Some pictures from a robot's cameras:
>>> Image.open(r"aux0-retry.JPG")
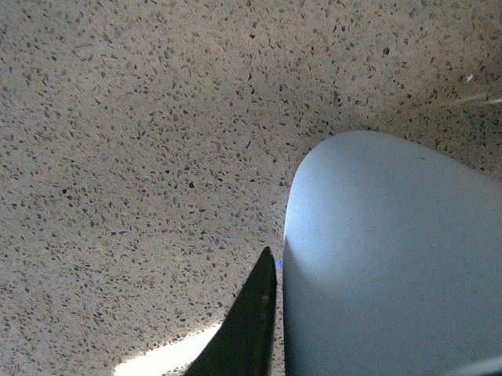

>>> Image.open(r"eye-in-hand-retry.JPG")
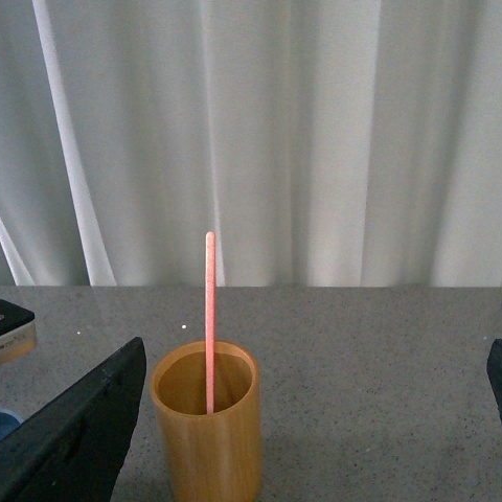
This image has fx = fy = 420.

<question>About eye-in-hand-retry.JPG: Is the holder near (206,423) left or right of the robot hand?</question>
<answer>left</answer>
